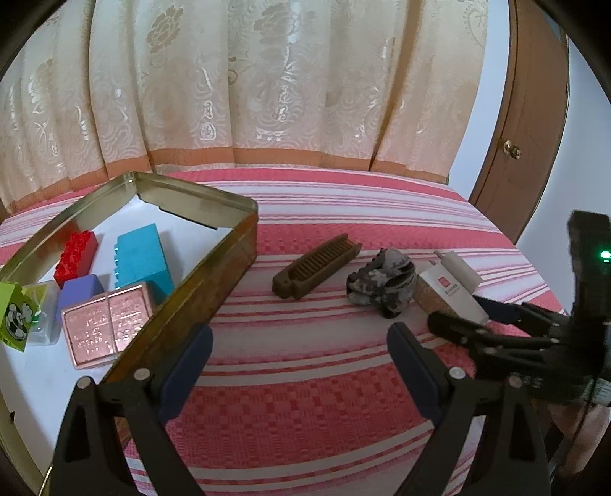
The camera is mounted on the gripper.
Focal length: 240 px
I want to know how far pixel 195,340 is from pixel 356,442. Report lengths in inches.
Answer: 4.3 inches
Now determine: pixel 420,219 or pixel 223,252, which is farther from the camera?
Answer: pixel 420,219
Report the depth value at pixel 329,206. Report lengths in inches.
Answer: 11.9 inches
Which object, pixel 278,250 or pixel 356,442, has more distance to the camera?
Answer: pixel 278,250
